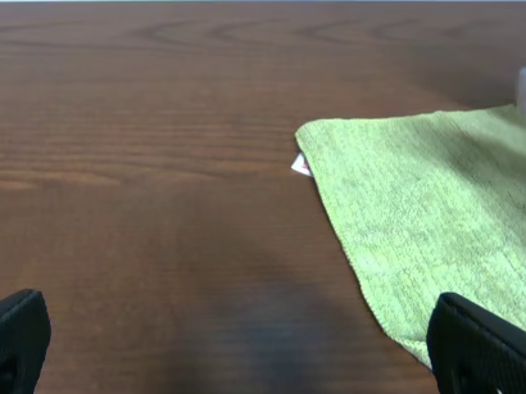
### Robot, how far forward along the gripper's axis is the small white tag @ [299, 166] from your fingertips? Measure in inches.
9.3 inches

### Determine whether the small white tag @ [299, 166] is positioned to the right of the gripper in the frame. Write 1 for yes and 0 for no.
1

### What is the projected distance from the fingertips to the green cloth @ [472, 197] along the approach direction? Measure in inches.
8.3 inches

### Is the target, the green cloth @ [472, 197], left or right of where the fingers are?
Right

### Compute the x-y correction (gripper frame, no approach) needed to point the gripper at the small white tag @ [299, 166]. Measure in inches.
2.1 inches right and 3.1 inches down

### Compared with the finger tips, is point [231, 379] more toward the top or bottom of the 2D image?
Bottom

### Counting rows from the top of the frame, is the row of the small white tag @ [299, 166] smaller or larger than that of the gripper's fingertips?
Smaller

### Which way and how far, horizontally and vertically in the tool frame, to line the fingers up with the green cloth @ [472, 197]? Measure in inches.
7.3 inches right and 3.6 inches down

